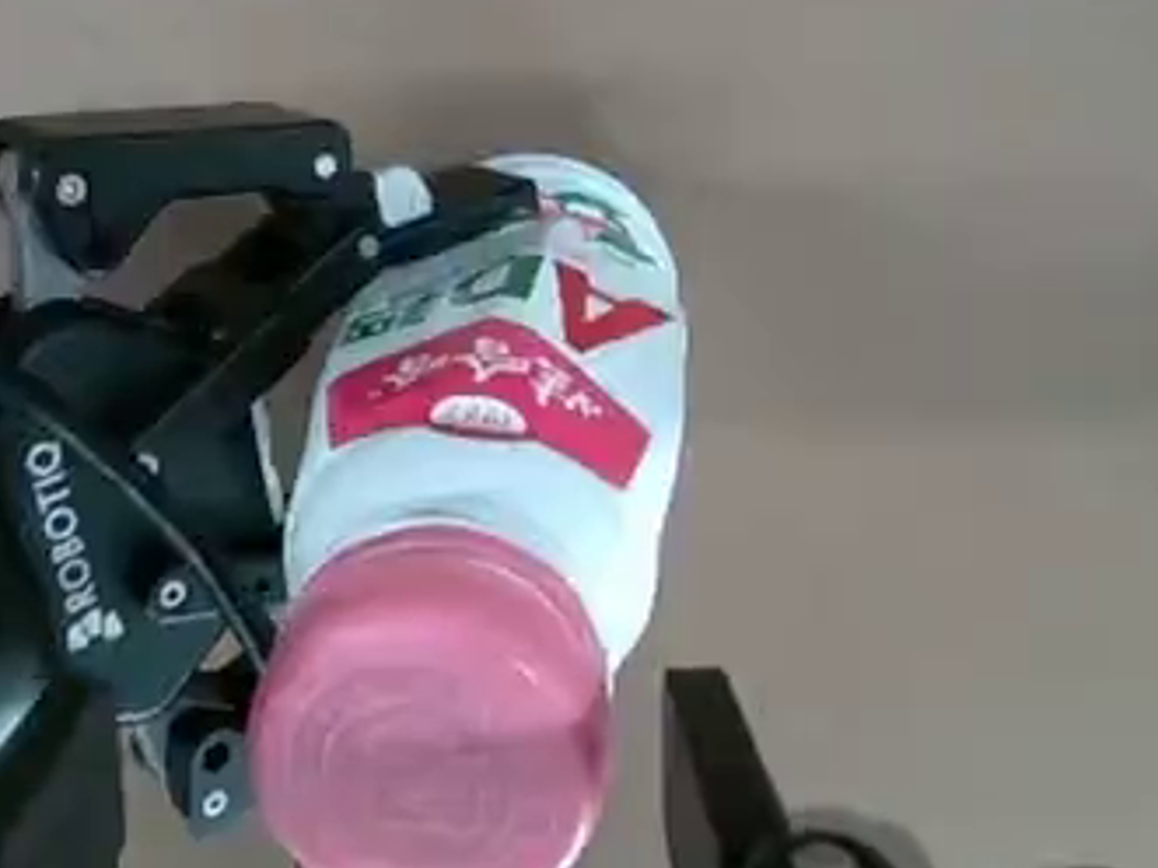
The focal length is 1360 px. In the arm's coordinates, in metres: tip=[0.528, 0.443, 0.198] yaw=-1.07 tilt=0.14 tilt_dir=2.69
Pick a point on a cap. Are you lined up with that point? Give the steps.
Cap: pixel (425, 726)
Spot straight below the gripper: (400, 711)
Gap right in the picture ≈ 0.004 m
Gap up in the picture ≈ 0.003 m
Picture right, in the arm's axes = (cos(yaw), sin(yaw)) = (cos(-1.07), sin(-1.07)) = (0.480, -0.877)
Picture up, in the arm's axes = (-sin(yaw), cos(yaw)) = (0.877, 0.480)
Move = gap right * picture right + gap up * picture up = 0.004 * (0.480, -0.877) + 0.003 * (0.877, 0.480) = (0.005, -0.002) m
Goal = tip + move = (0.528, 0.443) + (0.005, -0.002) = (0.533, 0.441) m
Distance to move = sqrt(0.005^2 + (-0.002)^2) = 0.005 m
Lined up (within 0.02 m)? 0.005 < 0.02, so yes
